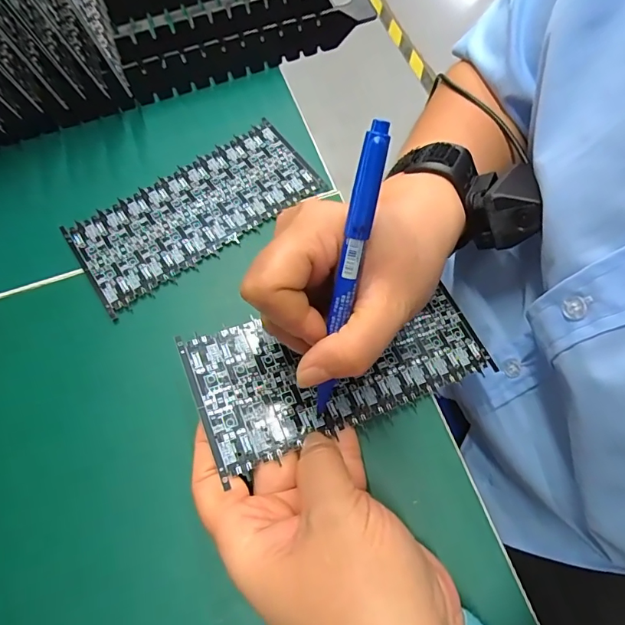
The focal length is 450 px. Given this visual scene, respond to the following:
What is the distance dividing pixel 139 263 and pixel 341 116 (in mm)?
1149

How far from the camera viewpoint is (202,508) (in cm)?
20.4

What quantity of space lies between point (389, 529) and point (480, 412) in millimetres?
187

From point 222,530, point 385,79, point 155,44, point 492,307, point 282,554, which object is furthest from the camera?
point 385,79

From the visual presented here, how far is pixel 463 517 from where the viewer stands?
0.23 meters

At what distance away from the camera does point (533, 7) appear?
260mm

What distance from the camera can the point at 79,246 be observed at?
30.1 cm

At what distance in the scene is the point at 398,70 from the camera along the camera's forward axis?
137.9cm

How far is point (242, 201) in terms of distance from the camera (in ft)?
1.01

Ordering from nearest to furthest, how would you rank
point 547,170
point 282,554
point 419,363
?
1. point 282,554
2. point 547,170
3. point 419,363

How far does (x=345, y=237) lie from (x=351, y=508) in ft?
0.35

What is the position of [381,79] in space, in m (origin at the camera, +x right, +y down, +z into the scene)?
(0.212, -0.720, 1.365)

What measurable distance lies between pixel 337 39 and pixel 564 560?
0.47 metres

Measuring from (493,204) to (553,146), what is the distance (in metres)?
0.04

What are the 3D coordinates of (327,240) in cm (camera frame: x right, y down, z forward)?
(0.6, -3.1, 19.0)

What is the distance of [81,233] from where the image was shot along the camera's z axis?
305mm

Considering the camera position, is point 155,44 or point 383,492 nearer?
point 383,492

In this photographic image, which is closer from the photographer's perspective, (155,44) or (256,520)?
(256,520)

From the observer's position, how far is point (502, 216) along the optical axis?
240 mm

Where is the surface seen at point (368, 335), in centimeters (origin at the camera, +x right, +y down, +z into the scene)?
(2.5, 1.0, 19.7)

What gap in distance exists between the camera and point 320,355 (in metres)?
0.20

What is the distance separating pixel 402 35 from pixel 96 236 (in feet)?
4.93

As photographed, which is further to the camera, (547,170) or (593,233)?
(547,170)
